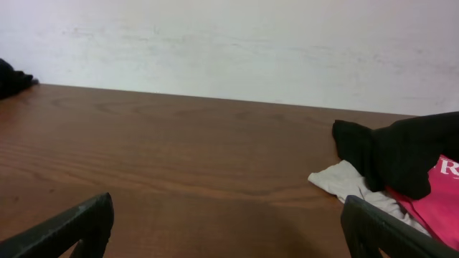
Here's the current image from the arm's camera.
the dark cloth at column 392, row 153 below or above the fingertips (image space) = above
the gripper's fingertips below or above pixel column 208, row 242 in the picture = above
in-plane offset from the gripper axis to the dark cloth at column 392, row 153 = 22.4 cm right, 9.1 cm down
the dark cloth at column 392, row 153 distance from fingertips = 31.5 cm
